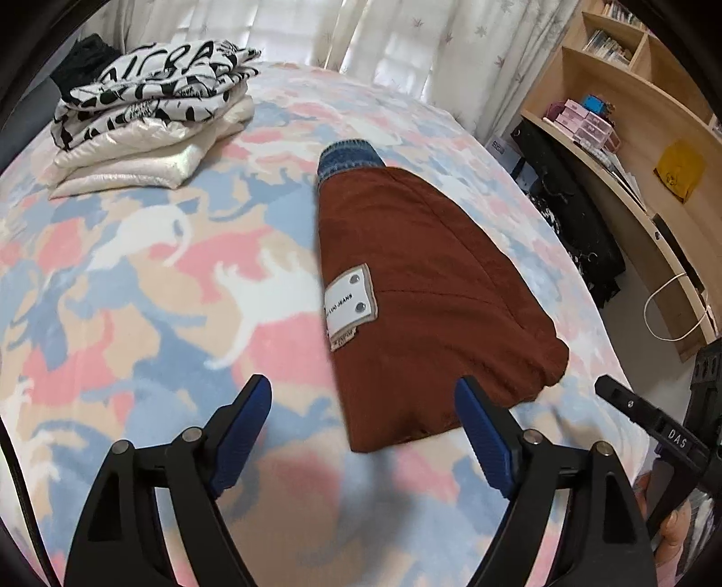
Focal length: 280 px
<question>Camera distance of the rust-brown garment at (x=420, y=289)? I need it in cm. Leave out the unit.</question>
<answer>21.2</answer>
<question>What's the distance from my viewpoint to the spot at pixel (x=249, y=398)? I need it in cm. Leave out the unit.</question>
<answer>9.2</answer>
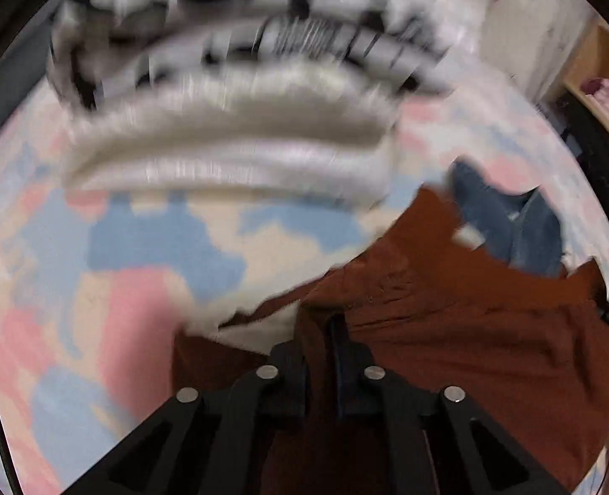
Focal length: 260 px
<question>Camera distance of the pastel patterned bedspread at (x=147, y=246)? I need it in cm. Leave out the unit.</question>
<answer>14.4</answer>
<question>What's the distance from my viewpoint to the rust-brown garment at (x=463, y=330)? I need it in cm. Leave out the unit.</question>
<answer>11.9</answer>
